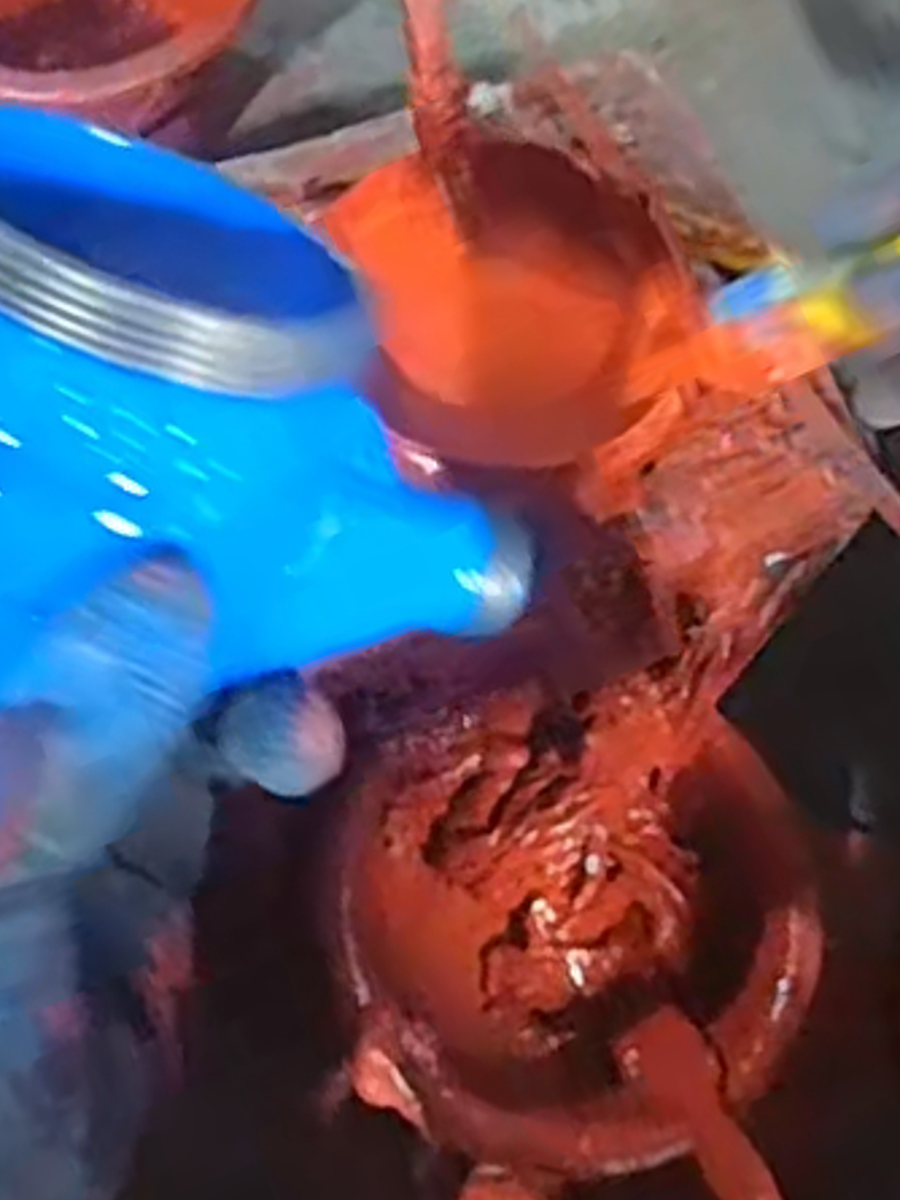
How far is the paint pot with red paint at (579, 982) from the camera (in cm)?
71.1
